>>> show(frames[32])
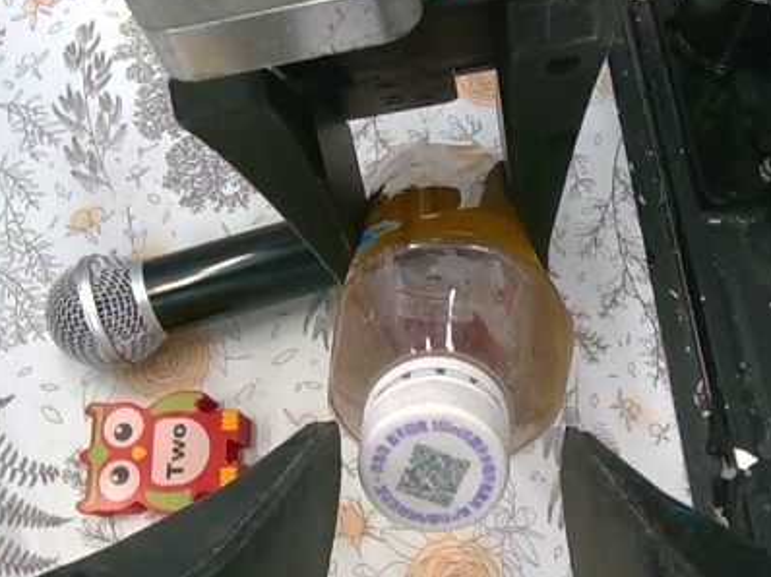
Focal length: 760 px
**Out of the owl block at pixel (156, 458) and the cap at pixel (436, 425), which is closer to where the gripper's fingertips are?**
The cap

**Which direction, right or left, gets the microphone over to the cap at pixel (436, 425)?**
Right

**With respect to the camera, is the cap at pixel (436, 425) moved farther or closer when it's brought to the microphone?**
Farther

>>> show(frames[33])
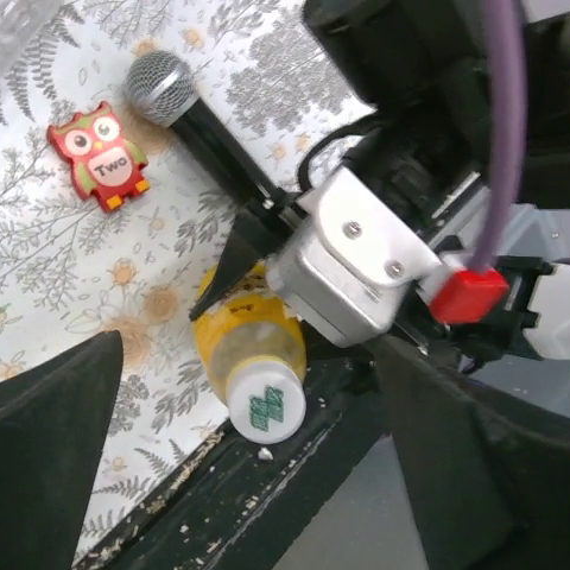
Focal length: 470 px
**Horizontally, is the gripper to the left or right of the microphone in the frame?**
Right

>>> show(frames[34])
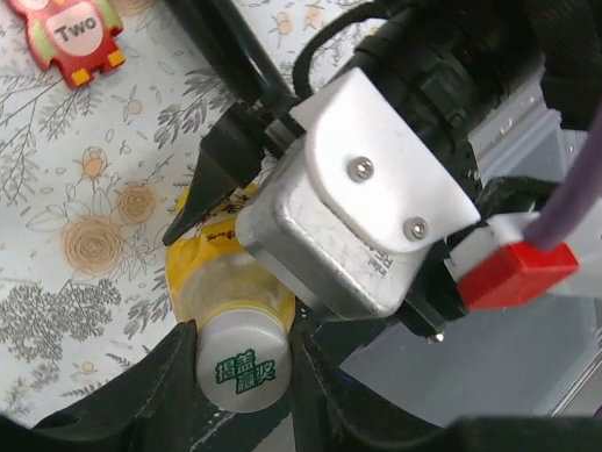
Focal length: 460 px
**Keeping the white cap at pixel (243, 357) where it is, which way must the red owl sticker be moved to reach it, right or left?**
Right

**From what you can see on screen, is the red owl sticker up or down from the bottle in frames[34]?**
Up

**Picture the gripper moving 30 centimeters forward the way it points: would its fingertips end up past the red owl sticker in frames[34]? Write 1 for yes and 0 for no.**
1

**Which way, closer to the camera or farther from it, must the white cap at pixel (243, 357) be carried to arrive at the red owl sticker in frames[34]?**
Farther

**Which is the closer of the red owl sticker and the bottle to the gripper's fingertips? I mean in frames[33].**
The bottle

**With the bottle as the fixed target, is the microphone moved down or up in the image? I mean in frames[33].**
Down

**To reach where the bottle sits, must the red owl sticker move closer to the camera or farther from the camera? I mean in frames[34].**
Closer

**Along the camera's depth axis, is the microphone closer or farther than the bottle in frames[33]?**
Farther

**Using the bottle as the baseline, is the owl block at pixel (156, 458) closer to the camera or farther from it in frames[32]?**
Farther

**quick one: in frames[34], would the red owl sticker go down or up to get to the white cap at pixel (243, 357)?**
Down

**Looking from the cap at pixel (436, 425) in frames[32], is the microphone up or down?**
Up

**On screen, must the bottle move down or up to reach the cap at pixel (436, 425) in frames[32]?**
Down

